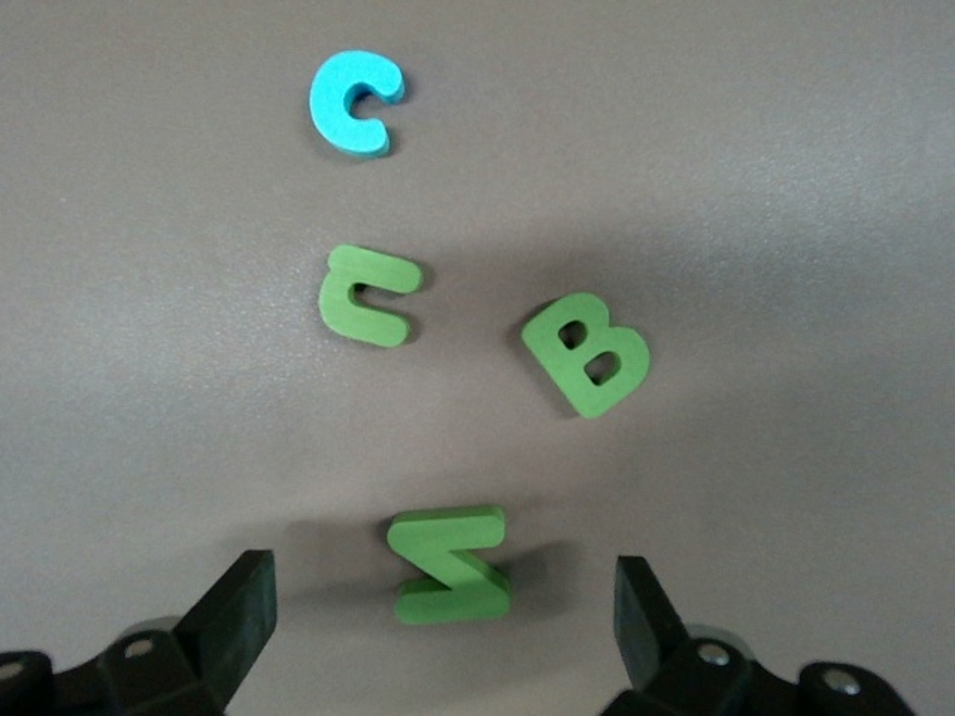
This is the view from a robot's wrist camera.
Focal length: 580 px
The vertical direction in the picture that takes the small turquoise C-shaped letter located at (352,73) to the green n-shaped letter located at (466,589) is down.
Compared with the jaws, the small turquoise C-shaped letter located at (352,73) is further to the left in the image.
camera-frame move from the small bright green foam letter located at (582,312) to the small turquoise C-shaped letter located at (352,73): 6 centimetres to the left, 6 centimetres up and 1 centimetre back
